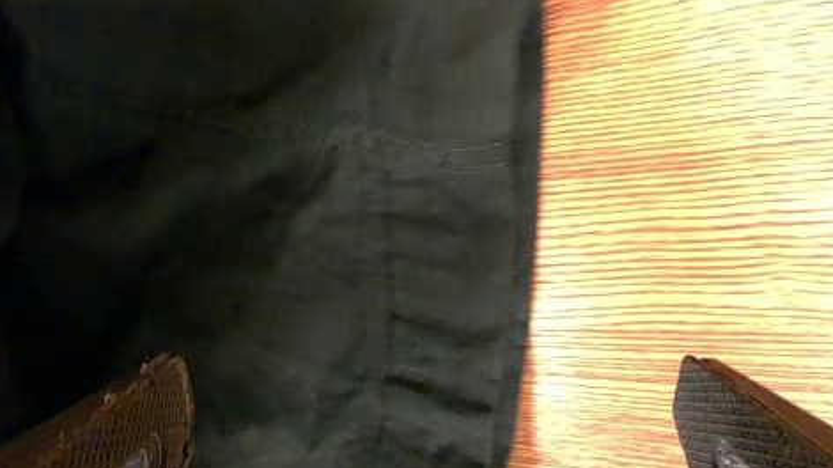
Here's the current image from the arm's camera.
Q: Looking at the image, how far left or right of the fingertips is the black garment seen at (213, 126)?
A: Roughly 0.088 m left.
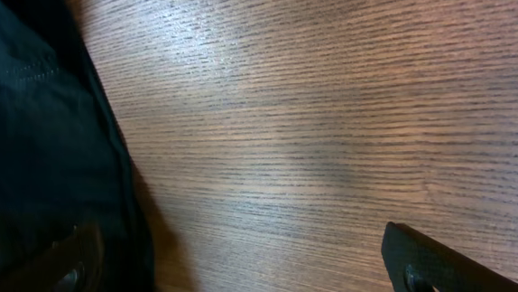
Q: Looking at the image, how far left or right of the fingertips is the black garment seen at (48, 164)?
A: Roughly 0.140 m left.
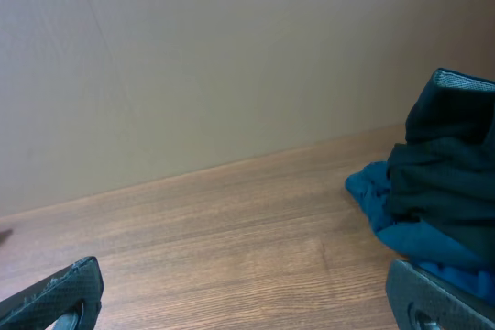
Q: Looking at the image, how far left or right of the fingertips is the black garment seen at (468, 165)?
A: Roughly 0.162 m right.
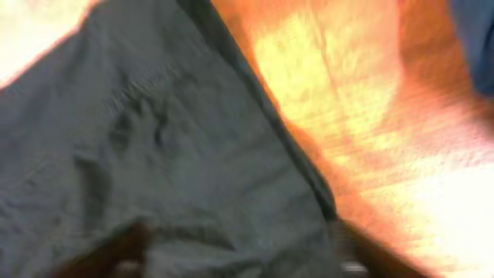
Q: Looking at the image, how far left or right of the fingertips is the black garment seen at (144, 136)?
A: Roughly 0.079 m left.
